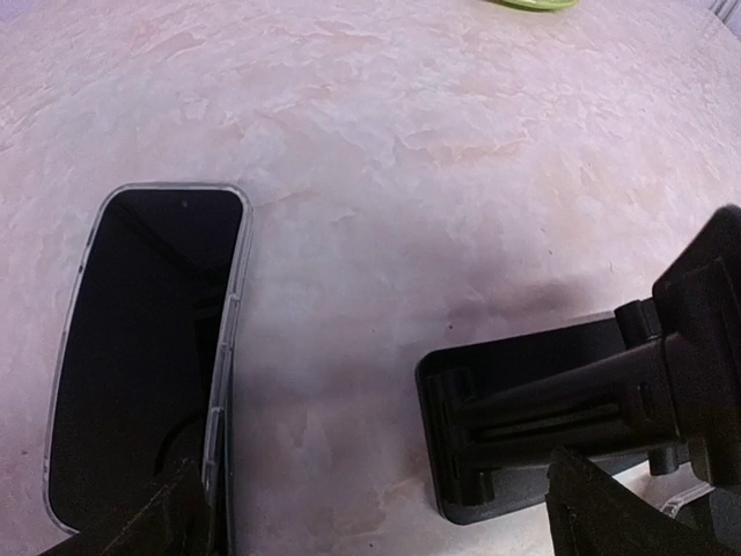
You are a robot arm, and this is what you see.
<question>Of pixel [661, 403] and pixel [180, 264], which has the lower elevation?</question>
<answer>pixel [180, 264]</answer>
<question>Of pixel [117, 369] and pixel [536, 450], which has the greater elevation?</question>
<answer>pixel [536, 450]</answer>
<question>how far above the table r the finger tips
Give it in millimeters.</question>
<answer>about 55 mm</answer>
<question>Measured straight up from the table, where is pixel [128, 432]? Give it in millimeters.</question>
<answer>about 20 mm</answer>
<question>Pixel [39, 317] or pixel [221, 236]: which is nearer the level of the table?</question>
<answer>pixel [39, 317]</answer>
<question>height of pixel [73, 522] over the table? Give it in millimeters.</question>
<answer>about 19 mm</answer>
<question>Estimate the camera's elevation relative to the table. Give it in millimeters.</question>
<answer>about 161 mm</answer>
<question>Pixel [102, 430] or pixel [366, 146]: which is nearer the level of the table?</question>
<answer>pixel [366, 146]</answer>
